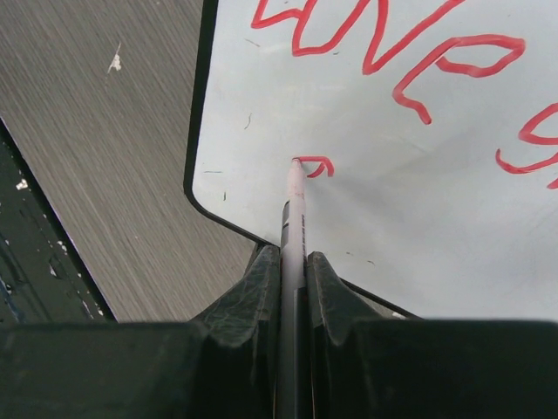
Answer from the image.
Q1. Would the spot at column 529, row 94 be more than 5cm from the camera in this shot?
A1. yes

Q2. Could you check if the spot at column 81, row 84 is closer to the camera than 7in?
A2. no

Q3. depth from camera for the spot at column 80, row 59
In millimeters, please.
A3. 286mm

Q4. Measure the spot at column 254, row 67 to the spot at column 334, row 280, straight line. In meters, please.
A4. 0.100m

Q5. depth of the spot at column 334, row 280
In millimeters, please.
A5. 110mm

